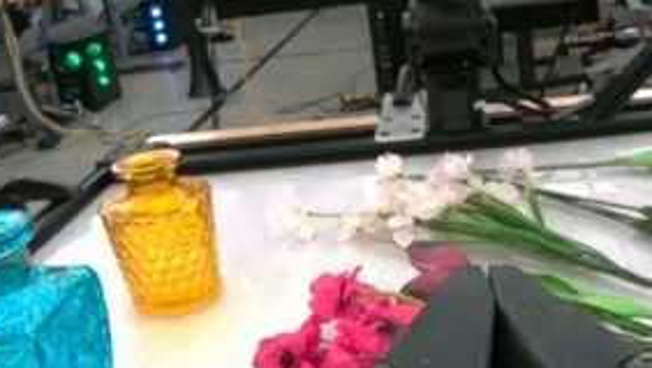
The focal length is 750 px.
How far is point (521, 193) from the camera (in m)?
0.649
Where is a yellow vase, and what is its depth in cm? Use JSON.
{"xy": [158, 214], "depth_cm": 49.6}
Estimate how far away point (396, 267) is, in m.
0.543
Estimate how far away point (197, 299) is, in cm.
52.5
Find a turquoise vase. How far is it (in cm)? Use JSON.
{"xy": [3, 357], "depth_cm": 31.7}
